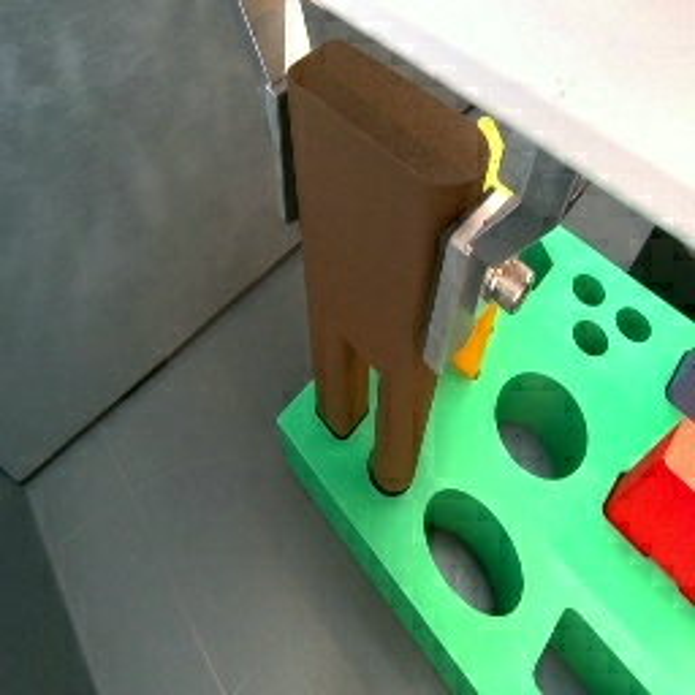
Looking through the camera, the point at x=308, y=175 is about one hundred forty-eight millimetres away.
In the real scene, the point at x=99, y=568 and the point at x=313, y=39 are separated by three hundred fifty millimetres, point to point.
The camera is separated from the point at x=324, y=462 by two hundred forty-one millimetres.
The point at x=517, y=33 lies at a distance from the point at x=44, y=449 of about three hundred thirty-seven millimetres.
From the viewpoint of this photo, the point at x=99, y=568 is two hundred sixty-seven millimetres away.
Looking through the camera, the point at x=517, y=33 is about sixty-seven millimetres away.
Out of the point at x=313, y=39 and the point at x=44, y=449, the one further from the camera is the point at x=313, y=39.
